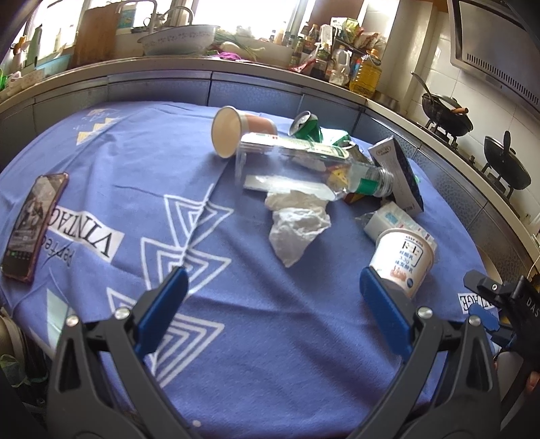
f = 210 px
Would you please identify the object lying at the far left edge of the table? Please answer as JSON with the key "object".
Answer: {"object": "phone"}
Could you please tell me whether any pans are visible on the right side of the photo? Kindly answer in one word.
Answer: Yes
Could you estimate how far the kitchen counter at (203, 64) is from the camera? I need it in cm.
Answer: About 53.9 cm.
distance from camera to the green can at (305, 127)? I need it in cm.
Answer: Approximately 30.9 cm.
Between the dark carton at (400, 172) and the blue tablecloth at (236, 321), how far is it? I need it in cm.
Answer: The distance is about 27.8 cm.
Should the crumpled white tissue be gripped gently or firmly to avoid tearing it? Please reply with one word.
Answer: Gently
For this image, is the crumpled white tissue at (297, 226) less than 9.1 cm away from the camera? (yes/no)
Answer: no
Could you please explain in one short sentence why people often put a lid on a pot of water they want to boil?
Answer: A lid traps heat, so the water boils faster.
